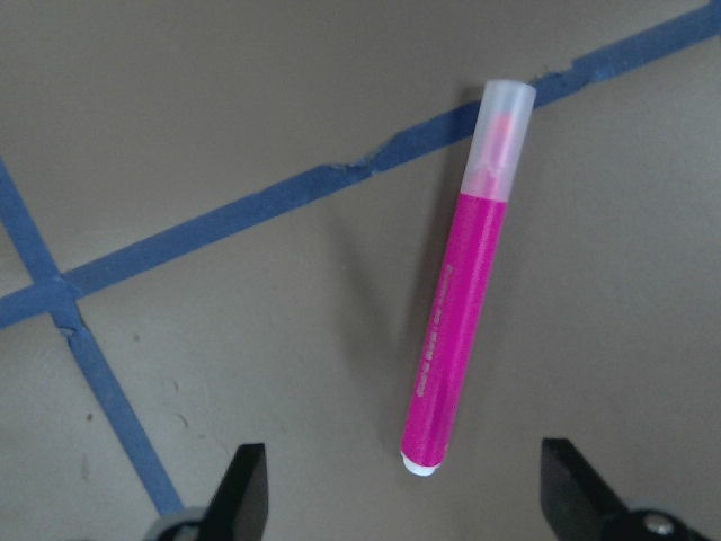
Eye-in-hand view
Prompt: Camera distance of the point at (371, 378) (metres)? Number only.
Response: 0.19

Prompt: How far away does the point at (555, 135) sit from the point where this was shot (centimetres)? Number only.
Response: 18

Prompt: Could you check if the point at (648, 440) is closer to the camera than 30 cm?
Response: yes

